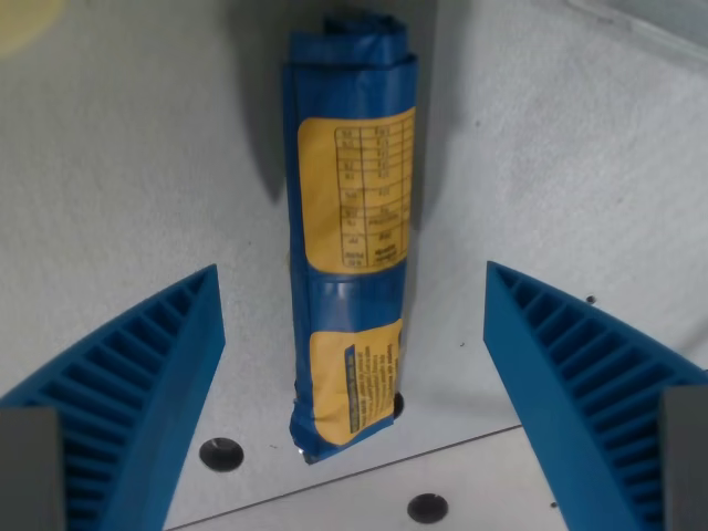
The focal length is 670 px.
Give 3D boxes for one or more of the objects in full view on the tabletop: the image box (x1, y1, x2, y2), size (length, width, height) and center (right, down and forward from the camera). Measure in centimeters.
1. blue plastic package: [283, 14, 417, 460], [14.6, 3.7, 3.2], [-0.2, -0.4, 22.1] cm

